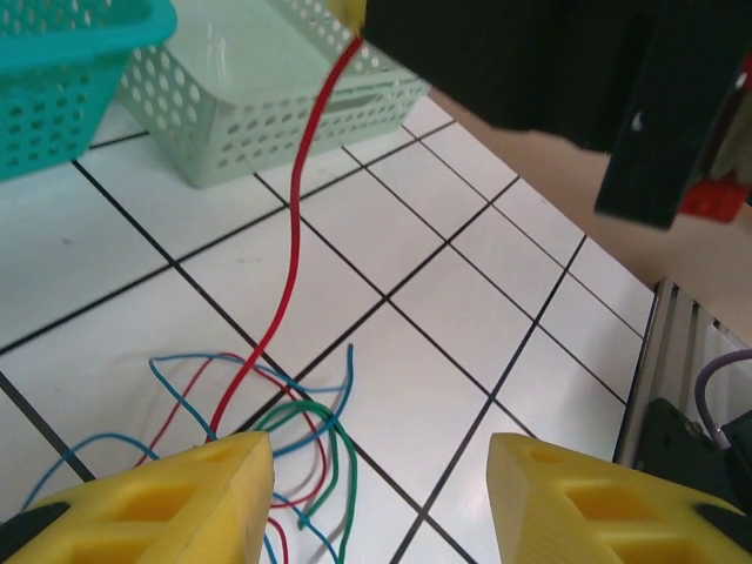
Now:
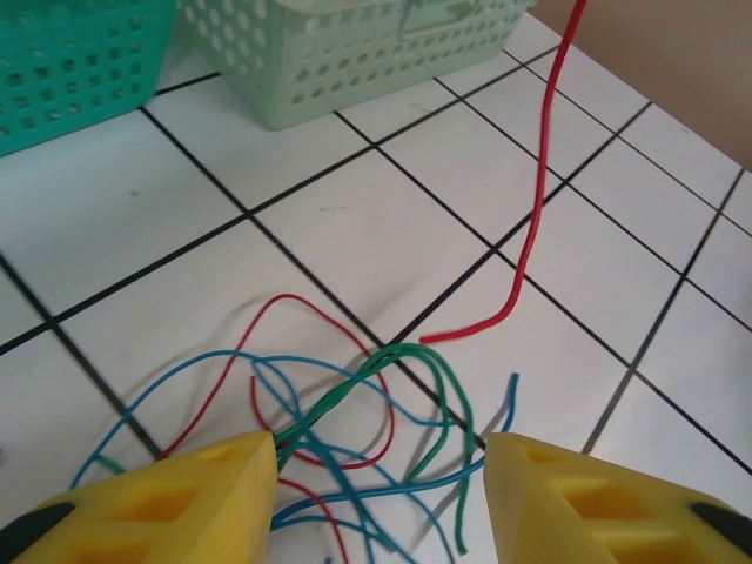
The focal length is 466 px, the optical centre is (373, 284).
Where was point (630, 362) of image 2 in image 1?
[490, 391]
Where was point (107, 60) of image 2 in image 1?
[50, 125]
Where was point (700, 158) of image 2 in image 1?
[554, 225]
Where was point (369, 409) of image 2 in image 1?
[276, 433]
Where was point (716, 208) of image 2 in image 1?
[563, 267]
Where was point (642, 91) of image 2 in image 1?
[512, 166]
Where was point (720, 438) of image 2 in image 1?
hidden
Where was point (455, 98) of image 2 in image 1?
[359, 165]
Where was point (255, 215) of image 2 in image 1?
[180, 264]
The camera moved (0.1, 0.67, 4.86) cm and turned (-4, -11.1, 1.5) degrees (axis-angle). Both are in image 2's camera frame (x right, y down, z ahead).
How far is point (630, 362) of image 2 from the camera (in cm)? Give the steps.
Match in image 1: (490, 391)
Lens distortion: small
Corrected for the turn = (490, 391) rotated by (4, 11.1, -1.5) degrees = (592, 359)
Shift in x = 592 - 630 = -38 px
Pixels from centre = 592 - 373 = 219 px
Depth = (focal length * move right - pixels from centre * move ahead) / shift = (466 * 0.1 - 219 * 4.86) / (-38) = (46.6 - 1064.34) / (-38) = -1017.74 / (-38) = 26.8 cm
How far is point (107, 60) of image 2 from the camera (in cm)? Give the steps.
Match in image 1: (50, 125)
Lens distortion: small
Corrected for the turn = (50, 125) rotated by (4, 11.1, -1.5) degrees = (159, 114)
Shift in y = 114 - 60 = 54 px
Pixels from centre = 114 - 284 = -170 px
Depth = (focal length * move down - pixels from centre * move ahead) / shift = (466 * 0.67 - (-170) * 4.86) / 54 = (312.22 - (-826.2)) / 54 = 1138.42 / 54 = 21.1 cm
